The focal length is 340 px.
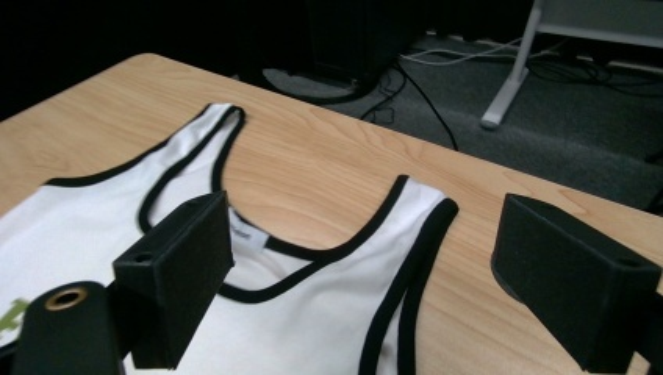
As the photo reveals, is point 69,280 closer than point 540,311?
No

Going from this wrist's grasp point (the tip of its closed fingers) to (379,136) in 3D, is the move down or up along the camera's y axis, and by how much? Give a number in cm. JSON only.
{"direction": "up", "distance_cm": 5.3}

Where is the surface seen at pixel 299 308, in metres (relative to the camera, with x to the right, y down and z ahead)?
(-0.019, 0.072, 0.200)

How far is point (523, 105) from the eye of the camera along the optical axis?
145.2 centimetres

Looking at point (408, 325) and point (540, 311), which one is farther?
point (408, 325)

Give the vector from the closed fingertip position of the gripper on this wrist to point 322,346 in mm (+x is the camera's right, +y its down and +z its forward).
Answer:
(-13, 81, 74)

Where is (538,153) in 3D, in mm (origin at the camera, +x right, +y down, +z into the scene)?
(767, -122, 1247)

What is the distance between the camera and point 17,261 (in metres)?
0.249

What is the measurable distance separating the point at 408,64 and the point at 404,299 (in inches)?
69.88

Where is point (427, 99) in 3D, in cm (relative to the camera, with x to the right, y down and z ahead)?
(44.3, -40.2, 155.2)

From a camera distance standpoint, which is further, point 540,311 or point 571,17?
point 571,17

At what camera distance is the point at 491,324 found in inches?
7.58

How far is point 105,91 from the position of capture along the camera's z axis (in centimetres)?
42.6

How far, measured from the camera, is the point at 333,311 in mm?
197

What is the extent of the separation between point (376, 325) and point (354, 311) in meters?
0.015

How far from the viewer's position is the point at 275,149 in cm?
31.7

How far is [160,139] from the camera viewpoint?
343 millimetres

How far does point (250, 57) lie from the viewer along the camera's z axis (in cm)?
132.5

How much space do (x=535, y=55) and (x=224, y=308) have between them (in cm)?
194.1

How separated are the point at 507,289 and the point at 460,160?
117mm

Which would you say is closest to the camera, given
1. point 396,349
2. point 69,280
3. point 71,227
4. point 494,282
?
point 396,349

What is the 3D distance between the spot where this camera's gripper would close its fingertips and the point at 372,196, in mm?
156

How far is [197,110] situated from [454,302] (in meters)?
0.319

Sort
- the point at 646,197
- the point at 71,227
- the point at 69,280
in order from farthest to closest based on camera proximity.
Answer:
the point at 646,197 > the point at 71,227 > the point at 69,280

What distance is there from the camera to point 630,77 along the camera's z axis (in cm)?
151.2

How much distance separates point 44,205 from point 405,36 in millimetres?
1827

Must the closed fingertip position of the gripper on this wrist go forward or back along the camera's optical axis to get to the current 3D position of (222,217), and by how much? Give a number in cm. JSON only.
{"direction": "back", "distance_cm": 1.7}
